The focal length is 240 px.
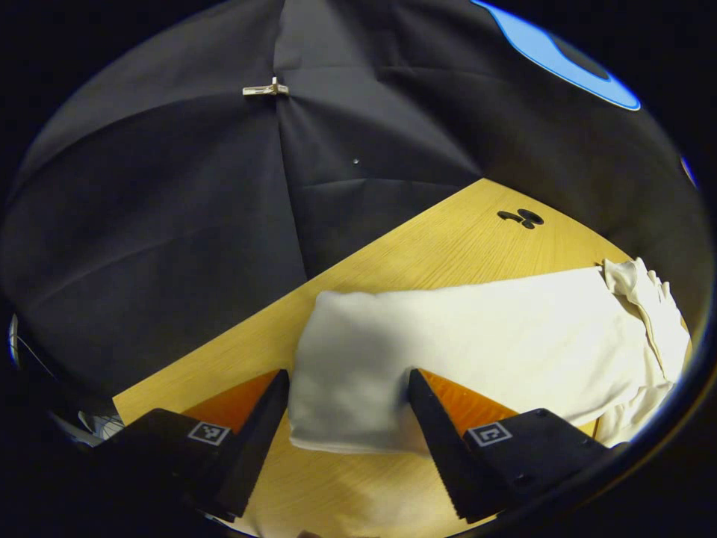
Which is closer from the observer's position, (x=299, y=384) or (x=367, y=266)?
(x=299, y=384)

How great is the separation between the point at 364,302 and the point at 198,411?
0.145 metres

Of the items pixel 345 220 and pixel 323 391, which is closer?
pixel 323 391

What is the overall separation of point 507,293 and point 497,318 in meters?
0.042

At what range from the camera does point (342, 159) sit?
49.5 cm

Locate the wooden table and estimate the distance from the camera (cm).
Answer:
(396,254), 25.8 cm

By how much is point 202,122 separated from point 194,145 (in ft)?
0.186

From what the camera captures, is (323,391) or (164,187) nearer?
(323,391)

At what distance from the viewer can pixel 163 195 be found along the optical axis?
34.6 centimetres

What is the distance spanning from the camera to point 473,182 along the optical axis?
50.6cm

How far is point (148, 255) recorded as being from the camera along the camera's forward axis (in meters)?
0.378

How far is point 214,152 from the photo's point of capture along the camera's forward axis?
369 millimetres

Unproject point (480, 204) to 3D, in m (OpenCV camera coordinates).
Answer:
(0.219, -0.132, 0.375)

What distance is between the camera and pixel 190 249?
0.435 meters

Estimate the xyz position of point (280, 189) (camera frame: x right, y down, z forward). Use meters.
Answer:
(-0.167, -0.197, 0.473)

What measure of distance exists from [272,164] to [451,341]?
1.607 ft

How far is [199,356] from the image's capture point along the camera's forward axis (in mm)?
150

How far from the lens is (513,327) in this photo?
0.172 metres
